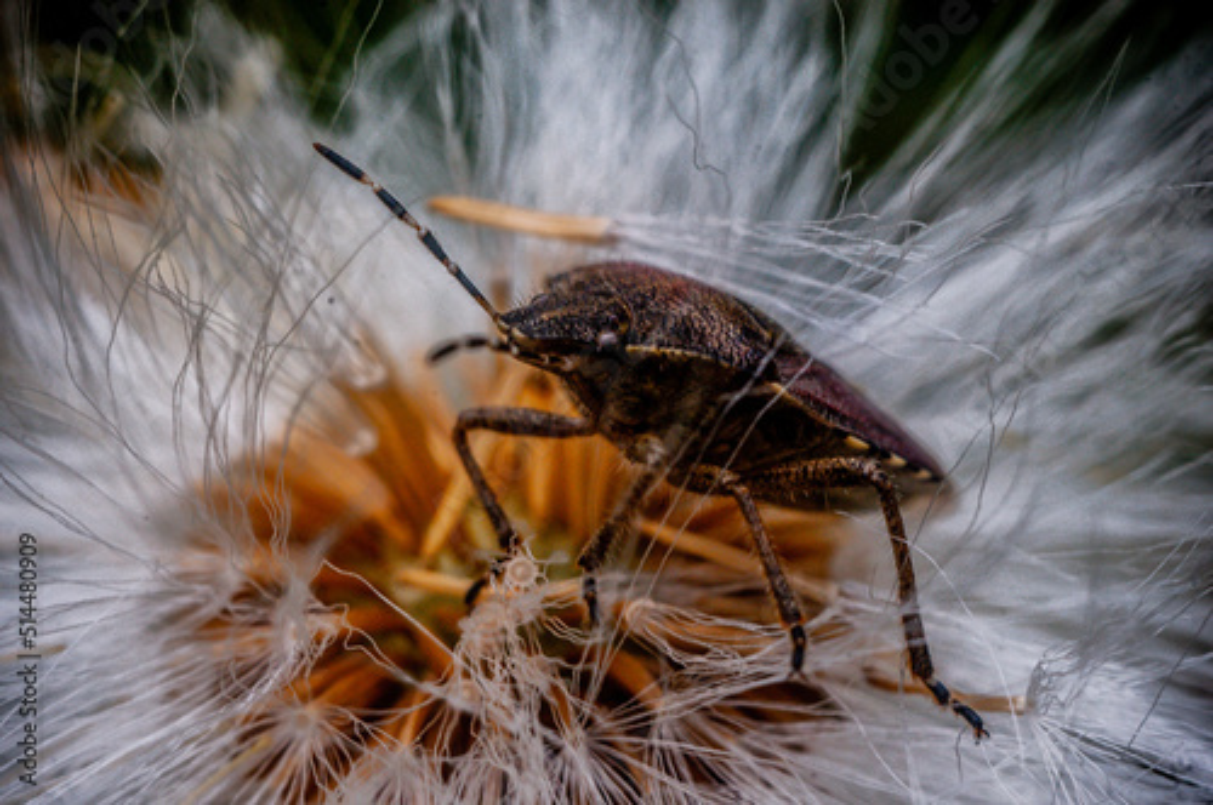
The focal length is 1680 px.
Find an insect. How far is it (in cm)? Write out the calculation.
Location: (690, 415)
Endpoints: (316, 149), (986, 731)
Size in the image = √((986 - 316)² + (731 - 149)²) = 887 px
True size ≈ 1.9 cm
Distance from the camera = focal length × true size / size in the image = 1680 × 1.9 / 887 = 3.6 cm
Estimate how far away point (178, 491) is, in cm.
3.5
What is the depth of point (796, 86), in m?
0.041
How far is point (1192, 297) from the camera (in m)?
0.038
